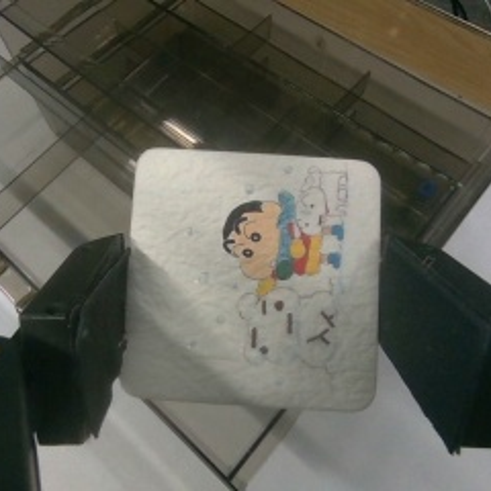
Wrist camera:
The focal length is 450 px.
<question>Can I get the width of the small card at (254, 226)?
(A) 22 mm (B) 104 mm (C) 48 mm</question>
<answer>C</answer>
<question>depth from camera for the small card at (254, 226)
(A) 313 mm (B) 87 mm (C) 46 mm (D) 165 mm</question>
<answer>B</answer>
